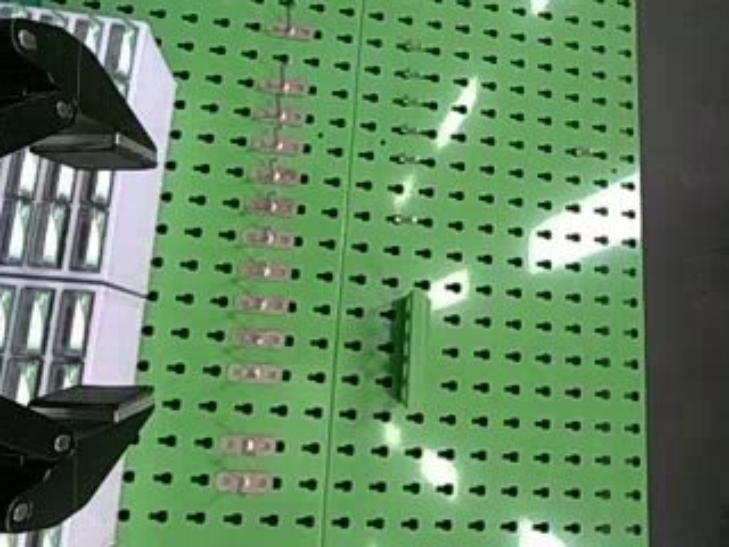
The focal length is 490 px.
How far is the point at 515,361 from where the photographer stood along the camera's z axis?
2.512 ft

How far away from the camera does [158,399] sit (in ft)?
2.264

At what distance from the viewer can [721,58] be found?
0.975 metres

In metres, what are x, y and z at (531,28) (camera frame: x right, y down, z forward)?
(0.292, -0.428, 0.855)

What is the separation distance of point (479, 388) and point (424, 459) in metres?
0.137

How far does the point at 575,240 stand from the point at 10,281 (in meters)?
0.791

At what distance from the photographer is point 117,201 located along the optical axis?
1.894ft

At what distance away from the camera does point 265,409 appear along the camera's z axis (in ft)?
2.307

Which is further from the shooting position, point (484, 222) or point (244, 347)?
point (484, 222)

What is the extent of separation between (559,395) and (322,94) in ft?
1.979

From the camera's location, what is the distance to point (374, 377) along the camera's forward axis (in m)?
0.729

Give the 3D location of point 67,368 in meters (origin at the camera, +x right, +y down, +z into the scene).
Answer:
(-0.323, 0.103, 0.532)

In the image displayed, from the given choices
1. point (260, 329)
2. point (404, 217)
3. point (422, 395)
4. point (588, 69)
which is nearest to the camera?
point (422, 395)

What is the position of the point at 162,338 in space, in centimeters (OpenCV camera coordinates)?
(-28.8, 9.3, 70.2)

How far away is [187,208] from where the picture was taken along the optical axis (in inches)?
28.97

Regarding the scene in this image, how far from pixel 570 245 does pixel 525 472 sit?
0.365 meters

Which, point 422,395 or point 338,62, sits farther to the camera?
point 338,62

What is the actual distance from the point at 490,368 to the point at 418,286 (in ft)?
0.550

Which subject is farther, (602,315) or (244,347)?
(602,315)

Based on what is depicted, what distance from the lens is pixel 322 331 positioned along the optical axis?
73.0 centimetres

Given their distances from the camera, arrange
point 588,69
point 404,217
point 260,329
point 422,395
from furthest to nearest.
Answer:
point 588,69 > point 404,217 > point 260,329 > point 422,395

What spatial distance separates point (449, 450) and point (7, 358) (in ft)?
1.887

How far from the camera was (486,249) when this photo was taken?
781mm
